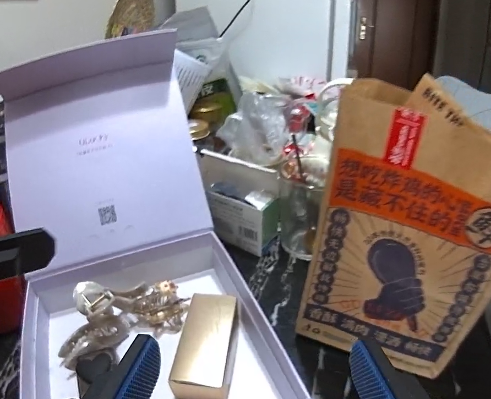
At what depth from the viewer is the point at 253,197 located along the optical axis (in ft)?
1.346

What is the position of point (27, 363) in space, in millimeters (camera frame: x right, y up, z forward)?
(-200, -139, 234)

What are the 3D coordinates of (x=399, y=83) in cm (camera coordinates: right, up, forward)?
(167.6, 134.4, 335.3)

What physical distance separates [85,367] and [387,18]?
12.823 feet

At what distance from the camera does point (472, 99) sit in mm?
617

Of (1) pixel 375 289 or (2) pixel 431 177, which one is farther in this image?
(1) pixel 375 289

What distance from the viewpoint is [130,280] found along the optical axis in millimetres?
363

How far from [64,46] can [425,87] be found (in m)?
0.715

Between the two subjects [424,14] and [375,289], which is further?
[424,14]

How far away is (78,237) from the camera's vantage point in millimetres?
335

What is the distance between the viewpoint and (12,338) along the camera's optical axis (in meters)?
0.307

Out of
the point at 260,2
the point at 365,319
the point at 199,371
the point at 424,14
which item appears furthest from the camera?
the point at 424,14

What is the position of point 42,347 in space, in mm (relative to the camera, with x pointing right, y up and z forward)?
(-213, -145, 281)

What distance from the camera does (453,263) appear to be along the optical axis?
0.211 metres

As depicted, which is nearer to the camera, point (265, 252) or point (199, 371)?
point (199, 371)

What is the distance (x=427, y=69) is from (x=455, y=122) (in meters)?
3.771

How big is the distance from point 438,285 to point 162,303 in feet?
0.852

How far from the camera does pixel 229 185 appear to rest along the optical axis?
1.416 ft

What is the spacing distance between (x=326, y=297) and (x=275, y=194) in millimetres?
165

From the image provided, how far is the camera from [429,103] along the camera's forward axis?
215mm

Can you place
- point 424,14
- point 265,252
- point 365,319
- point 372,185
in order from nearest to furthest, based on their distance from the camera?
1. point 372,185
2. point 365,319
3. point 265,252
4. point 424,14

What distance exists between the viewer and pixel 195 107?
0.572m

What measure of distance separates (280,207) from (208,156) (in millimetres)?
112
